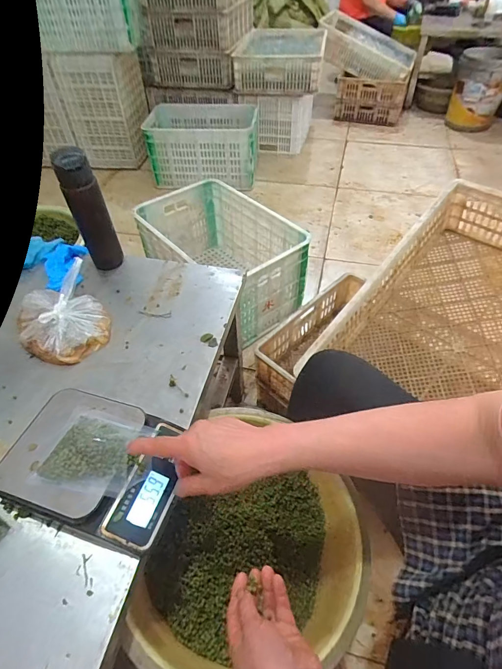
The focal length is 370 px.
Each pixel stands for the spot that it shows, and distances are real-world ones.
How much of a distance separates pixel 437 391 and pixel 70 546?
0.789 metres

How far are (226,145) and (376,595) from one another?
1868 millimetres

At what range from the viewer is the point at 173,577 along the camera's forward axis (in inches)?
22.98

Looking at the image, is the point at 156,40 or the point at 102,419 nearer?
the point at 102,419

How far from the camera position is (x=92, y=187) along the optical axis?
66.8cm

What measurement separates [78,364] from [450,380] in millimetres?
803

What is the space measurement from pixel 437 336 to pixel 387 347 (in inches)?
4.92

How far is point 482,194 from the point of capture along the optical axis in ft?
3.019

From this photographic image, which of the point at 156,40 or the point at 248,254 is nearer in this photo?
the point at 248,254

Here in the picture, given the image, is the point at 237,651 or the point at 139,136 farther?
the point at 139,136

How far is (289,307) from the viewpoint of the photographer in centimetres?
131.3

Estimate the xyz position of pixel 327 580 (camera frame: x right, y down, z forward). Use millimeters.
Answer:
(117, 375, 570)

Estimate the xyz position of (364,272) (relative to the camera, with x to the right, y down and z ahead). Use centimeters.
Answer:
(47.3, -25.8, 155.4)

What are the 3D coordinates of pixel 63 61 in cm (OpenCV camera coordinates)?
(-95.3, -139.0, 190.6)

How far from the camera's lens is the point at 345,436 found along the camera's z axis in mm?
356

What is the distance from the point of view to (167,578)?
1.911 ft

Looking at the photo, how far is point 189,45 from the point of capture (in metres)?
2.078

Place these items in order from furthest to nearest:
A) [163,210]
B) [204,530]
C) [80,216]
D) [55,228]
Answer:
1. [163,210]
2. [55,228]
3. [80,216]
4. [204,530]

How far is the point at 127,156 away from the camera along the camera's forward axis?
88.42 inches

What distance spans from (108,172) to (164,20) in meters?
0.848

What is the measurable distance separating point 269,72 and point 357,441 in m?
2.298

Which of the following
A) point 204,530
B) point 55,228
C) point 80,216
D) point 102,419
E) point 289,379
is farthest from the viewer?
point 55,228

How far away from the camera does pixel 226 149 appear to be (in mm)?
1878
